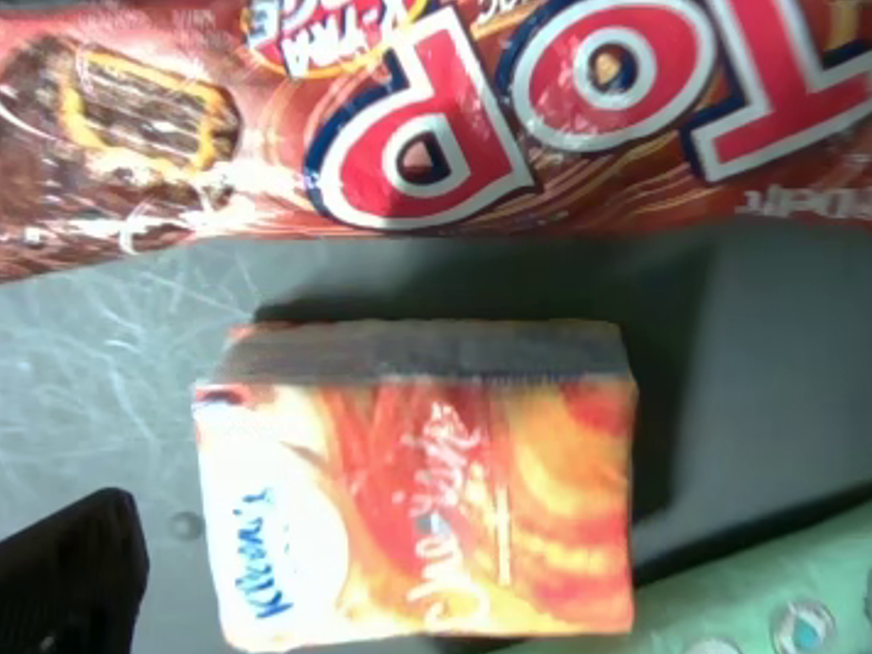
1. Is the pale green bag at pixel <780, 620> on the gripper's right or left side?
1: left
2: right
2
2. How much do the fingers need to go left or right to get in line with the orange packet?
15 mm to the left
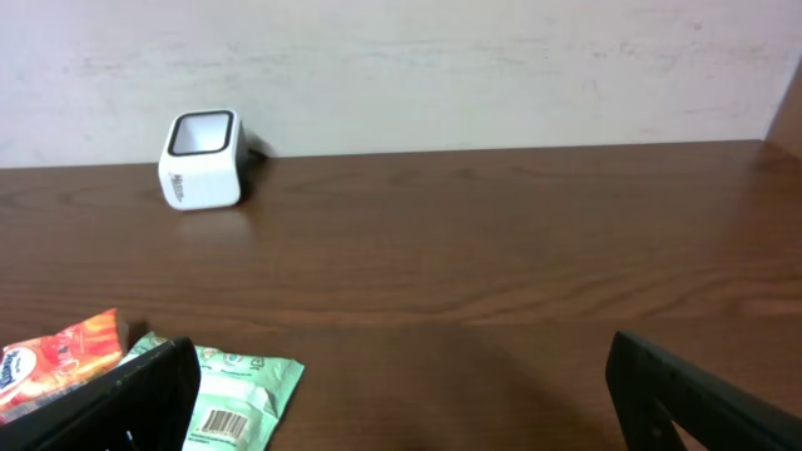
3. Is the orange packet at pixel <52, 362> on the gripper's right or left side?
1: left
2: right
1
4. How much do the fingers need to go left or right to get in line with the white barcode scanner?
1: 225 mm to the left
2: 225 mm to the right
1
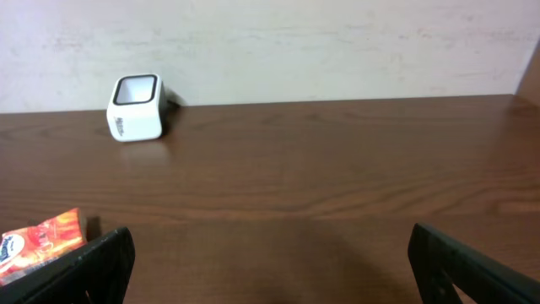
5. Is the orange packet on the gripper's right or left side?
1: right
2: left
2
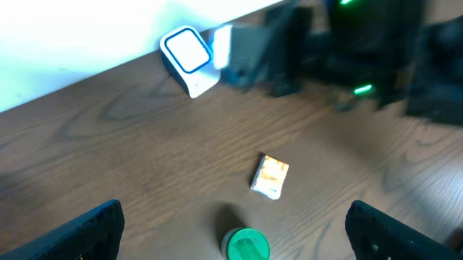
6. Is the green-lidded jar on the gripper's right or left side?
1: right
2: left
1
